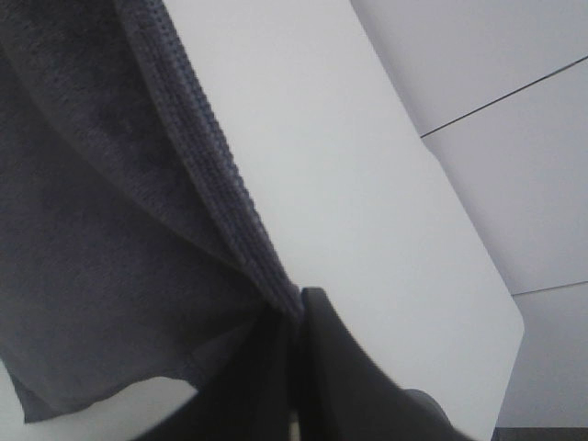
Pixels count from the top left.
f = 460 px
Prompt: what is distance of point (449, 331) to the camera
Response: Maybe 60.8 centimeters.

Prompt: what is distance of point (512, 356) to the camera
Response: Maybe 69.8 centimeters.

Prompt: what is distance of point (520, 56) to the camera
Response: Maybe 58.2 centimeters.

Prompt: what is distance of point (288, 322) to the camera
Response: Maybe 9.9 centimeters.

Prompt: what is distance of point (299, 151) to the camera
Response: Maybe 52.6 centimeters.

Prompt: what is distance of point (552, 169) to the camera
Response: Maybe 62.3 centimeters.

